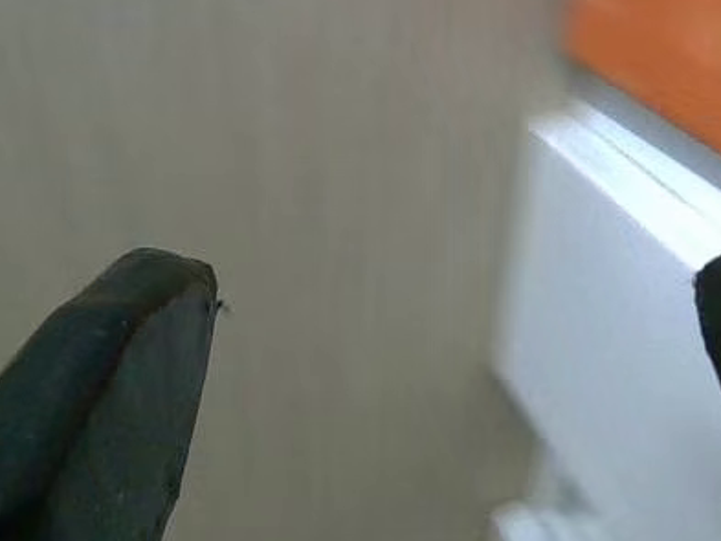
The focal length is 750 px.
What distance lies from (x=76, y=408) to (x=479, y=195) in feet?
0.875

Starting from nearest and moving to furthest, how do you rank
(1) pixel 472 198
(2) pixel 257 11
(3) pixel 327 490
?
(2) pixel 257 11
(1) pixel 472 198
(3) pixel 327 490

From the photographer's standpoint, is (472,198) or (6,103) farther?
(472,198)

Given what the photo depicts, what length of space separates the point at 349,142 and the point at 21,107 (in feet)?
0.372

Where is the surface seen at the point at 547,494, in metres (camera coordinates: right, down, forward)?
(0.114, 0.135, 0.456)

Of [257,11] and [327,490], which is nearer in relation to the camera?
[257,11]

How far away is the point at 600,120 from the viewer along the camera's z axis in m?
0.295

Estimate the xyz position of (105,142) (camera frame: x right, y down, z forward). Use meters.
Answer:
(-0.088, -0.045, 0.265)

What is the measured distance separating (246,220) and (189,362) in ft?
0.687

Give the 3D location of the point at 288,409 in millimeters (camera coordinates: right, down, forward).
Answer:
(-33, 66, 368)

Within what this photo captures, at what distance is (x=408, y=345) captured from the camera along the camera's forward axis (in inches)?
14.26

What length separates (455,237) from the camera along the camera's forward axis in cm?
32.9

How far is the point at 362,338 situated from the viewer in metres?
0.352

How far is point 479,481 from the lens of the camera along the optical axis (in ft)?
1.460

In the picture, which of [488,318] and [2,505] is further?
[488,318]

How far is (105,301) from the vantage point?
0.079 meters

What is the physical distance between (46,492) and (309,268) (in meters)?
0.260

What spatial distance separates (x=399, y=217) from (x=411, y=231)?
10 mm

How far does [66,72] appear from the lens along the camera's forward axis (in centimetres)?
24.8

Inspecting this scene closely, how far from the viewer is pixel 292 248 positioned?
0.312 metres

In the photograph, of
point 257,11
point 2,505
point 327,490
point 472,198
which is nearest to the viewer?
point 2,505

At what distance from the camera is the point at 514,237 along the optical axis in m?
0.335

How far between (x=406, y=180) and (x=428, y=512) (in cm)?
23.2
